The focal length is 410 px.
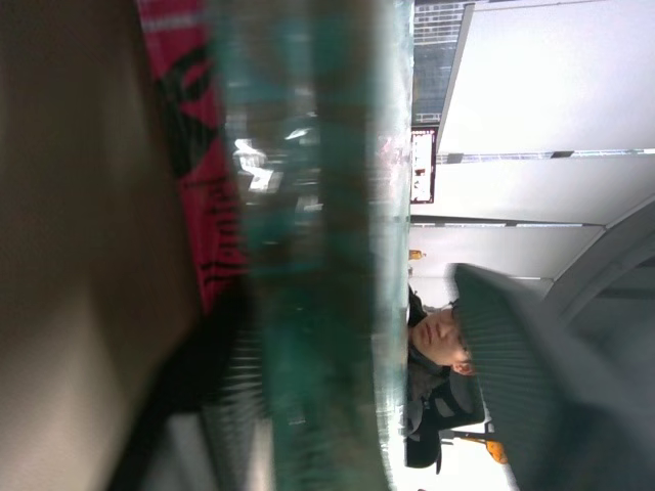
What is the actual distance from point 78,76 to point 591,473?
0.362 feet

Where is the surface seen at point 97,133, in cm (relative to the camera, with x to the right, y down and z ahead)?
(-4.2, -2.1, 7.3)

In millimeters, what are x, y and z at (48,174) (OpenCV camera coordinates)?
(-47, -12, 67)

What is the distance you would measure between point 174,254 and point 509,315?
6.9 centimetres

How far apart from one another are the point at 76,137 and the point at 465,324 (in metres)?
0.088

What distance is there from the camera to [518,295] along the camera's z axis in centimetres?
7.9

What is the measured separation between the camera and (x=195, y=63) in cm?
7.6

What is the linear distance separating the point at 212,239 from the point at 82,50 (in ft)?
0.134

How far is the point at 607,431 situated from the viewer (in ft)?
0.210

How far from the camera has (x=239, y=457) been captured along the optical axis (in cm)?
7.4

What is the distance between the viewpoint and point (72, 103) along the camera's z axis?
6.9cm

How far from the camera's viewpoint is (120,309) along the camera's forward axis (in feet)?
0.264

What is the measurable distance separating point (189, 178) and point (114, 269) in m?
0.023

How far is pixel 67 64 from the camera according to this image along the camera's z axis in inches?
2.65

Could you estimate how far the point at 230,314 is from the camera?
78mm

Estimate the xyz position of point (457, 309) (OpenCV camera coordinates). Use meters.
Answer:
(0.032, 0.015, 0.098)

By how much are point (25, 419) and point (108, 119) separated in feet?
0.177

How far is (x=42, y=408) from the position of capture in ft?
0.225
